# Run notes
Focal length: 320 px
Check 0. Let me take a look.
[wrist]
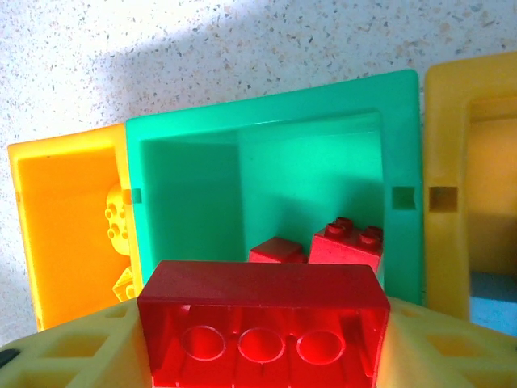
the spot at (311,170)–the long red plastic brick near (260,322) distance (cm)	12
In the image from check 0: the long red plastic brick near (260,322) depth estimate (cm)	8
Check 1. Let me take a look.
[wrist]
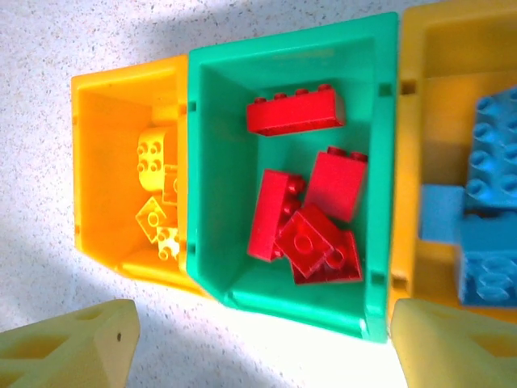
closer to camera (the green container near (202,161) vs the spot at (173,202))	green container near (202,161)
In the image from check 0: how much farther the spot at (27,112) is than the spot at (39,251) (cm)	13
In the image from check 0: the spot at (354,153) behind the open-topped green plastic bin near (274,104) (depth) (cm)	6
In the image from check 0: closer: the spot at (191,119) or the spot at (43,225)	spot at (191,119)
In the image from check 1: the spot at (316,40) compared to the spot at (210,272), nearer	spot at (316,40)
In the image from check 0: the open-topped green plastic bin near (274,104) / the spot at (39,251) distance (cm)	20
